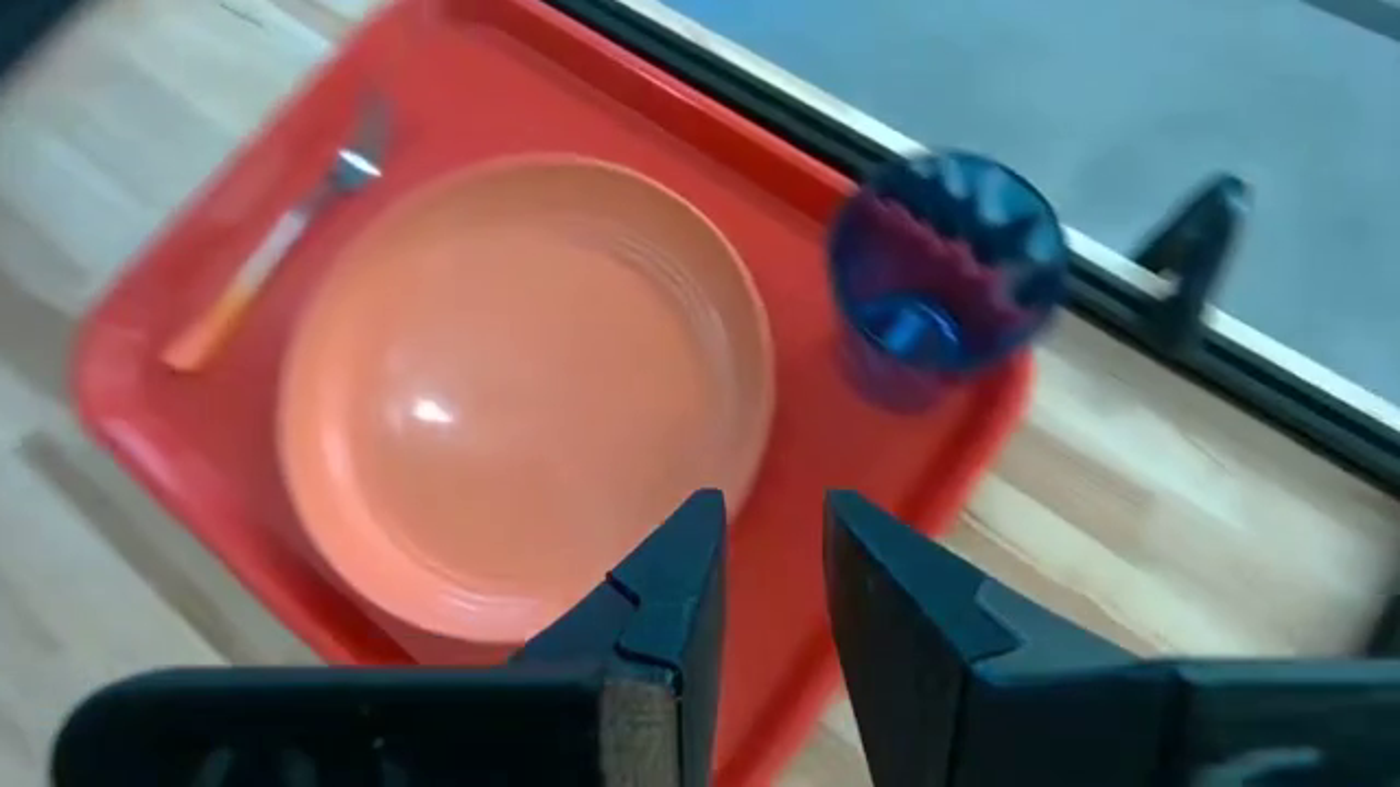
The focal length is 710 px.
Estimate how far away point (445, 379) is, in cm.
39.1
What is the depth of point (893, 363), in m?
0.28
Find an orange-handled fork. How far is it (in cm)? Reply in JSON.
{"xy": [197, 342], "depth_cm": 41.3}
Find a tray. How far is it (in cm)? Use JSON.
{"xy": [504, 79], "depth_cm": 44.7}
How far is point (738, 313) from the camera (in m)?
0.36
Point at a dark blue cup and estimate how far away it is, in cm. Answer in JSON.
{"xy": [946, 243], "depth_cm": 31.0}
